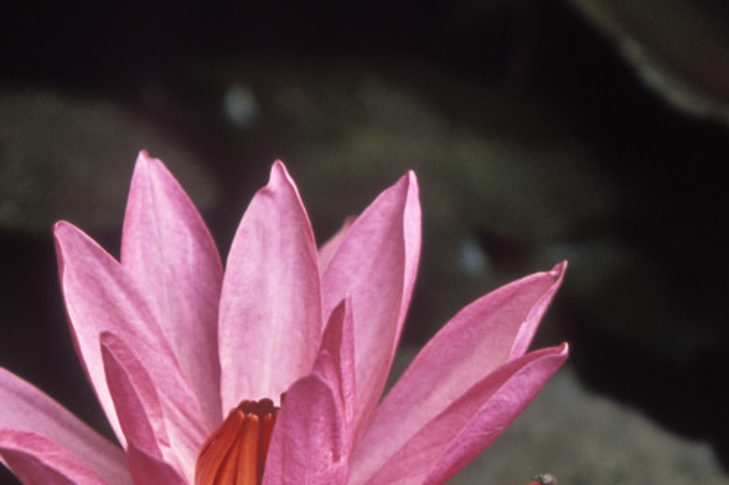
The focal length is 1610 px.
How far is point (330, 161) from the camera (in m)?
0.463
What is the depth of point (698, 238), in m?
0.483
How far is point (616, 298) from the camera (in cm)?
46.4
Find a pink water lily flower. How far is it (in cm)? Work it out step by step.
Pixel: (255, 419)
Edges: (9, 468), (566, 355)
Size in the image = √((566 − 9)² + (468 − 355)²) = 568 px
Physical size ≈ 10.2 cm
Distance = focal length × physical size ÷ size in the image = 1610 × 10.2 ÷ 568 = 28.9 cm
